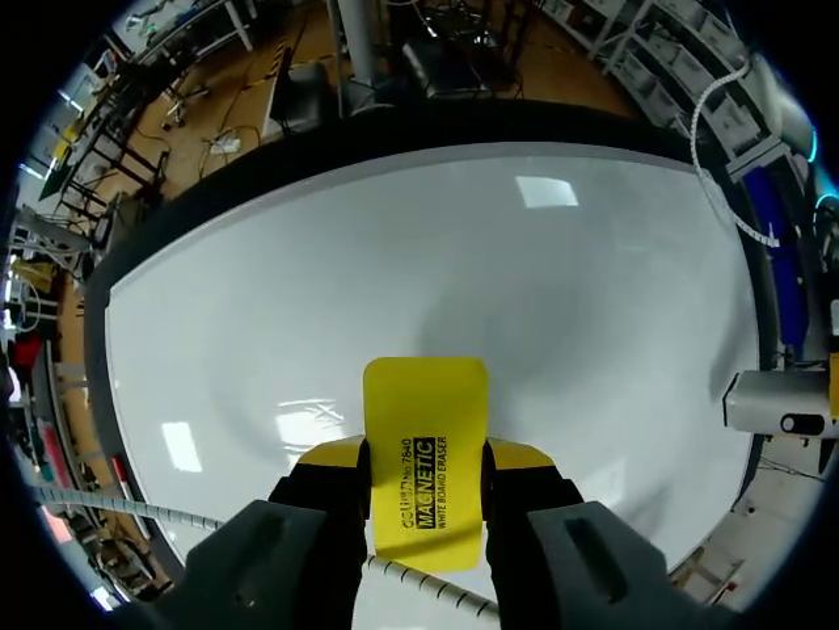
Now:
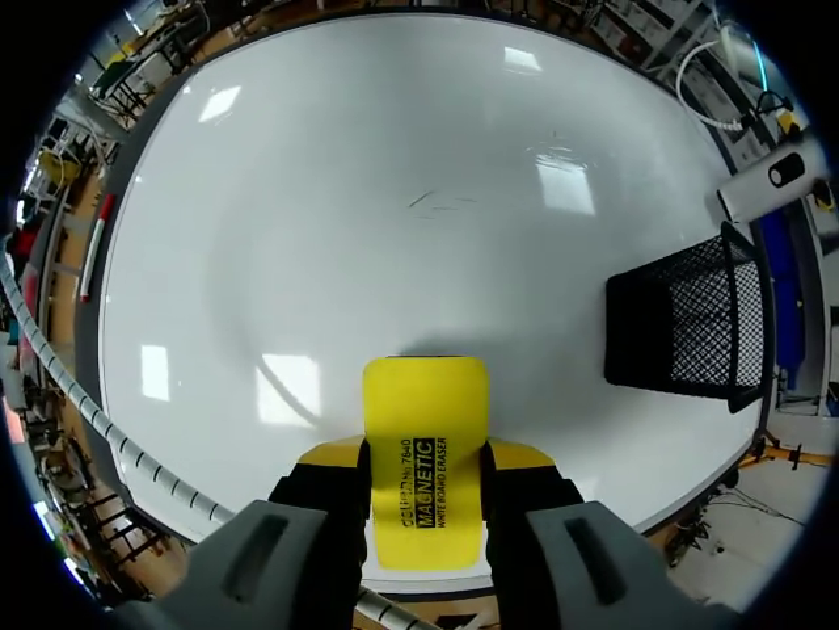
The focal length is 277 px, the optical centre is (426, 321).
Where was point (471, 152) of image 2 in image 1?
hidden
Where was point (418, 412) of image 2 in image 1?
moved
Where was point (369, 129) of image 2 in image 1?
hidden
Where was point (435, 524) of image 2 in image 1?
moved
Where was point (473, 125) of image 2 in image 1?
hidden
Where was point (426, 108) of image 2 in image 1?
hidden
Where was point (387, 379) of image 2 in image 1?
moved
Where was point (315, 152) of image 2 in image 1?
hidden
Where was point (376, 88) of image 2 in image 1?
hidden
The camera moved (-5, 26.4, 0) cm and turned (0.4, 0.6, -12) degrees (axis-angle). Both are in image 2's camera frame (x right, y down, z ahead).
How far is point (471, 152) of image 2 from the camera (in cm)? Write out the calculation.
In image 1: hidden, so can't triangulate
Estimated depth: about 15.9 cm
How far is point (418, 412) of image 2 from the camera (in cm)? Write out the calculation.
In image 1: it moved, so can't triangulate
Estimated depth: about 9.6 cm
